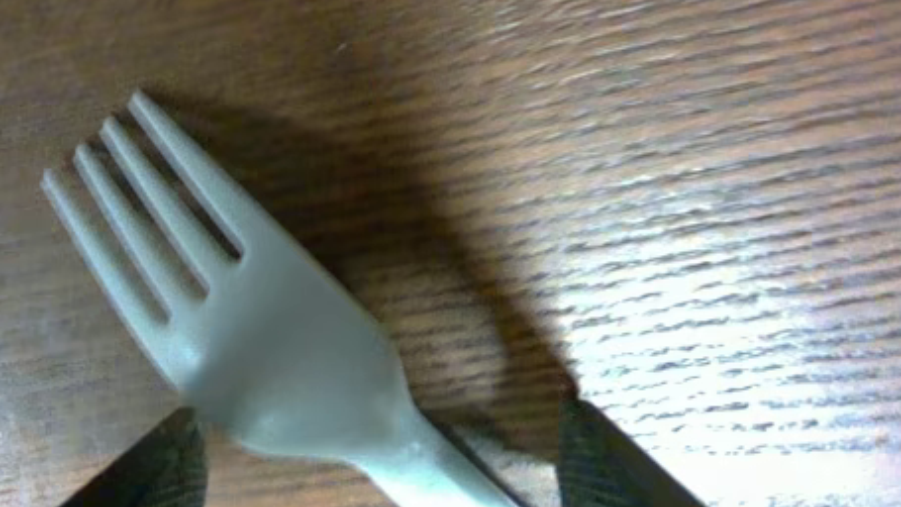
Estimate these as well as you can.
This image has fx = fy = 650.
Operator: In order to align with the pale grey plastic fork at [274, 355], should the arm translate left or right? Return JSON.
Robot: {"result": "left"}
Operator: what is distance of the pale grey plastic fork at [274, 355] to the camera
Report lengths in cm. Return JSON.
Robot: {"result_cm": 8.4}
Operator: Homework: in the wrist camera image, how far above or below the gripper axis is the pale grey plastic fork at [274, 355] in cm? Return JSON. Use signs: + is down.
Robot: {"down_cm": -1.8}
